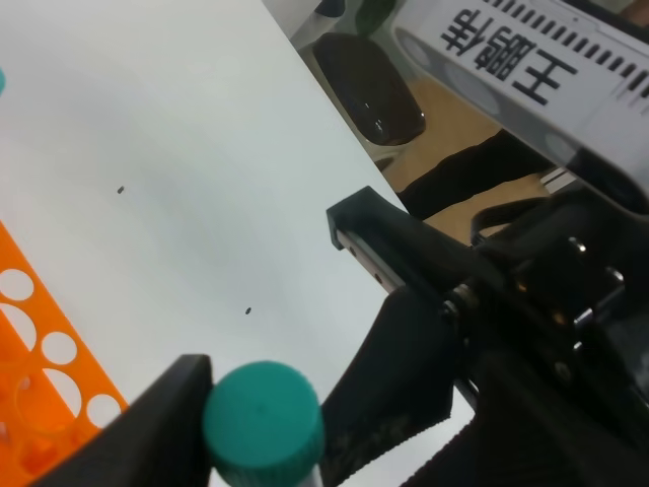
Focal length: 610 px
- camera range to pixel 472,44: 134 mm
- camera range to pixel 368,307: 525 mm
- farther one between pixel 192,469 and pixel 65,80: Pixel 65,80
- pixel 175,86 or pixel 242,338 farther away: Pixel 175,86
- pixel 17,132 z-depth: 384 mm
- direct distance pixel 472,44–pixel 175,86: 402 mm
